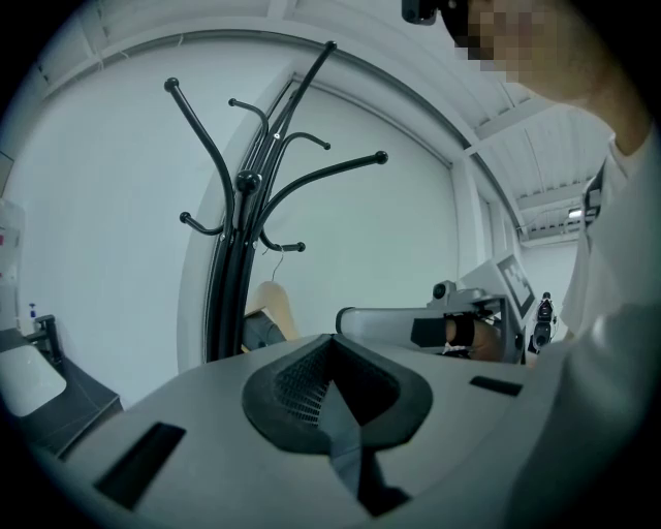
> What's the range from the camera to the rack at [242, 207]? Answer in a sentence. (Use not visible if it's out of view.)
The rack at [242, 207] lies at roughly 12.7 cm from the camera.
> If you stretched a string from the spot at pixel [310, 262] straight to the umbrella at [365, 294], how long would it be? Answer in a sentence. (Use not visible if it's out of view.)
not visible
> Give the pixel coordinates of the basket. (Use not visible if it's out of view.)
not visible
